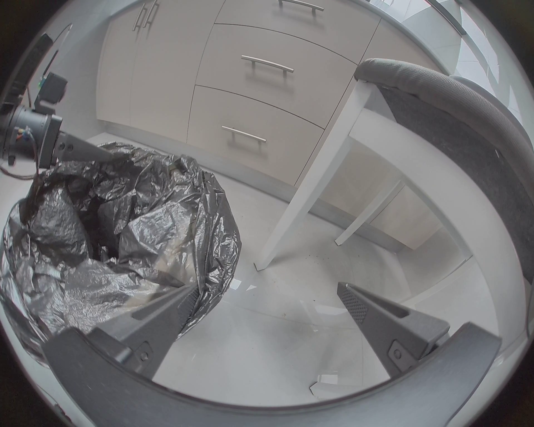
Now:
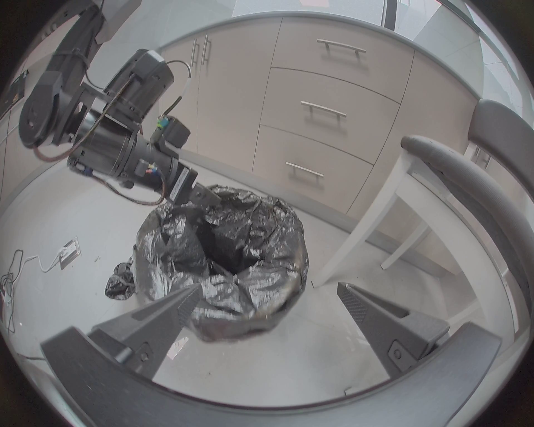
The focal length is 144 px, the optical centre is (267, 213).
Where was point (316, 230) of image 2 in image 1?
[262, 205]
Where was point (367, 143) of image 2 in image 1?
[317, 104]
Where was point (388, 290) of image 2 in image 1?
[345, 267]
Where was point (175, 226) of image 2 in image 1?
[50, 198]
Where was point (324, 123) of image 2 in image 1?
[267, 80]
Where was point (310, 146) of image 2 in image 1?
[251, 107]
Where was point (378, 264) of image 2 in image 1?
[332, 240]
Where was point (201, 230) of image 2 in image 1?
[92, 206]
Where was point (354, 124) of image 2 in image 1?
[302, 82]
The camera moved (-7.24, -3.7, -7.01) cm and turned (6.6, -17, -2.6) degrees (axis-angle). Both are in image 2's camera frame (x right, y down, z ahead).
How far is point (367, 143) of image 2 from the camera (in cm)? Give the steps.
Same point in image 1: (317, 104)
Lens distortion: too large to triangulate
Depth: about 38.5 cm
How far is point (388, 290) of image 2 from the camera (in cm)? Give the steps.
Same point in image 1: (345, 267)
Lens distortion: too large to triangulate
Depth: about 41.8 cm
